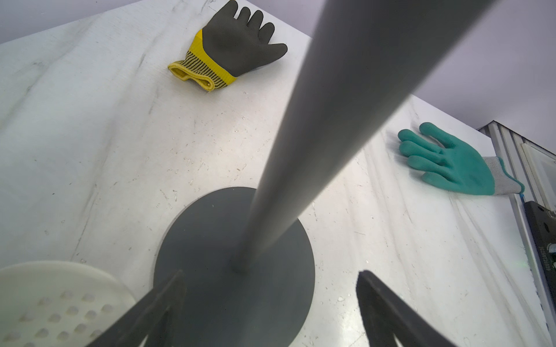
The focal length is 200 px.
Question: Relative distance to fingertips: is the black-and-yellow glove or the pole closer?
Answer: pole

